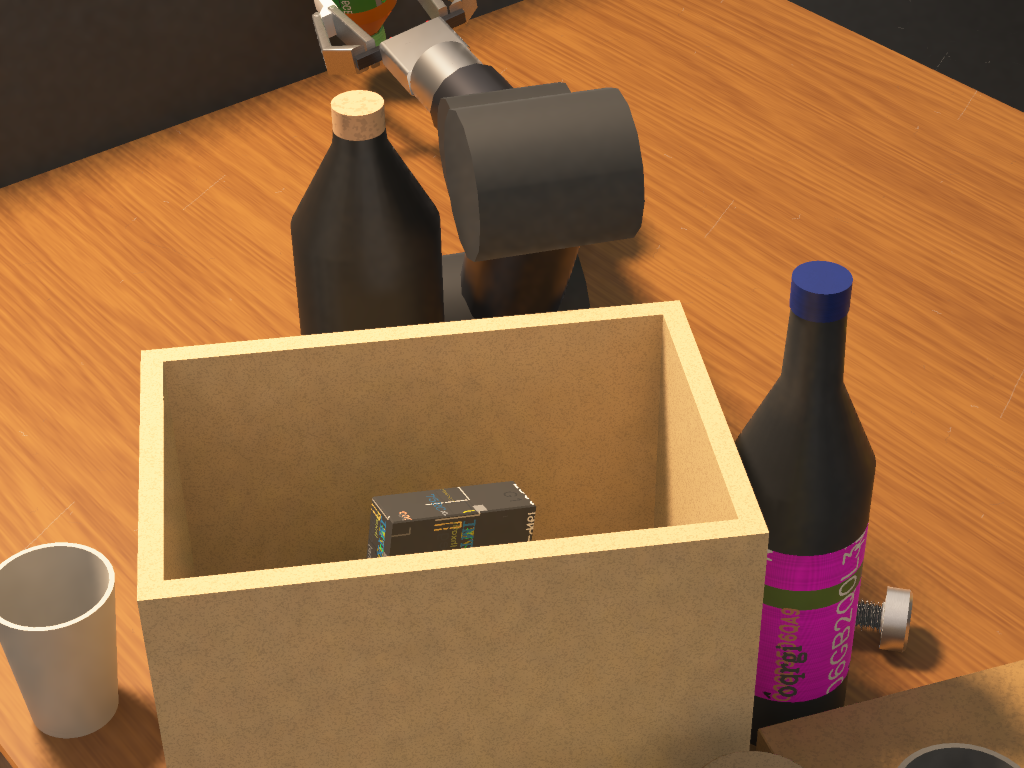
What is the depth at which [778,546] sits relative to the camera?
1.005m

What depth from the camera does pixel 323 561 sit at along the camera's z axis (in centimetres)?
113.4

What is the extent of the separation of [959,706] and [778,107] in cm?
76.5

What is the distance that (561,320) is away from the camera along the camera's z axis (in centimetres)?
105.9

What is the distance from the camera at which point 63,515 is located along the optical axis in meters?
1.268

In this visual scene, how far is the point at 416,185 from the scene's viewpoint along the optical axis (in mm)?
1105

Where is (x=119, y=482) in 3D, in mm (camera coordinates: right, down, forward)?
(-267, 67, 1295)

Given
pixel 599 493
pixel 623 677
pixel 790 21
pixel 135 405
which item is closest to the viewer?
pixel 623 677

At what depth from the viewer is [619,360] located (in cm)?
107.7

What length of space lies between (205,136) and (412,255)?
0.633 metres

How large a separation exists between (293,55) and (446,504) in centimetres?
82.5

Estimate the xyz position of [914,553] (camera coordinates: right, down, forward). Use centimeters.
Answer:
(25.9, 10.9, 122.8)

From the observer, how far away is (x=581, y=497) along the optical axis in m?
1.134

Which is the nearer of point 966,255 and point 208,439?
point 208,439

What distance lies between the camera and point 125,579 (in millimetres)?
1217

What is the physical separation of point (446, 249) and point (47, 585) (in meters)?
0.518

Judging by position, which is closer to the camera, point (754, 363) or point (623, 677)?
point (623, 677)
